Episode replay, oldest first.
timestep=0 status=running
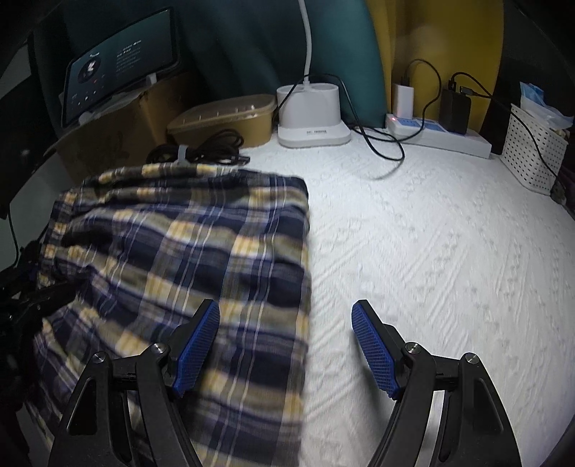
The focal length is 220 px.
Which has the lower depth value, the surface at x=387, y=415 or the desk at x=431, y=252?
The surface at x=387, y=415, it seems.

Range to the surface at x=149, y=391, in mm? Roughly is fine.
I'd estimate 48 mm.

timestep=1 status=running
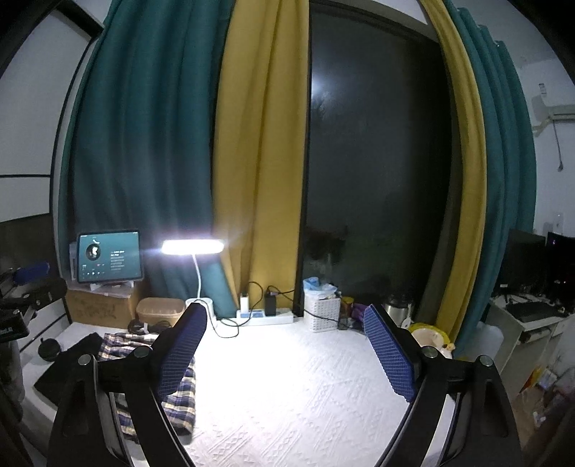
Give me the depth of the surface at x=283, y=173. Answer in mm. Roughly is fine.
The depth is 588 mm.

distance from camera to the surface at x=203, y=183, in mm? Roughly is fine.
It's 522 mm away.

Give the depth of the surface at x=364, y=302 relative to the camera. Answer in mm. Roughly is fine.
About 728 mm.

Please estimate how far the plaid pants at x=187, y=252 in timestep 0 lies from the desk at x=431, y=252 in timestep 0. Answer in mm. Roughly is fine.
Close to 162 mm.

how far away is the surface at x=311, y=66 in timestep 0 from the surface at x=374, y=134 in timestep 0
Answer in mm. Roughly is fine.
The distance is about 122 mm.

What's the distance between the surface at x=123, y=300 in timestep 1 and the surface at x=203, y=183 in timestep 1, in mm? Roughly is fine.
Straight line: 414 mm.

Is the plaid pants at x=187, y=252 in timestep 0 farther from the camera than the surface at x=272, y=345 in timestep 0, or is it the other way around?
The plaid pants at x=187, y=252 in timestep 0, by depth.

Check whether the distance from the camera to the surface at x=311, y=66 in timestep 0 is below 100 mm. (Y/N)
N.

